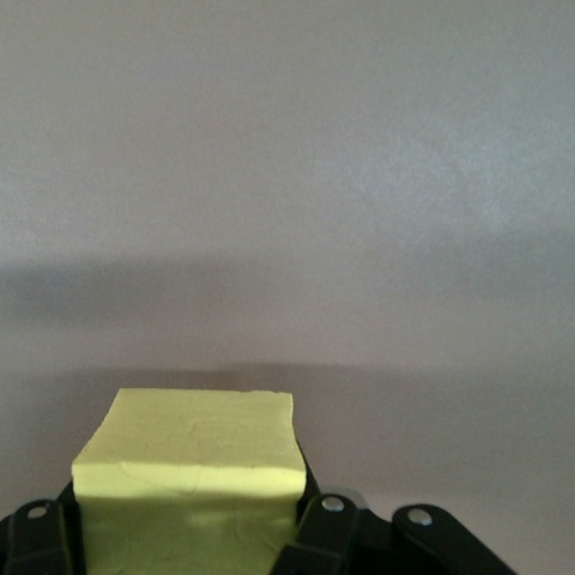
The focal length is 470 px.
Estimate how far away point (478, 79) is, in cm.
20.0
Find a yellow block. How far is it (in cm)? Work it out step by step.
Location: (191, 476)
Endpoints: (73, 482), (304, 482)
Size in pixels = 304 - 73 = 231 px
True size ≈ 5.7 cm
Distance = focal length * true size / size in pixels = 470 * 5.7 / 231 = 11.6 cm
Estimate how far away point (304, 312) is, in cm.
21.8
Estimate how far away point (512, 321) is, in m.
0.212
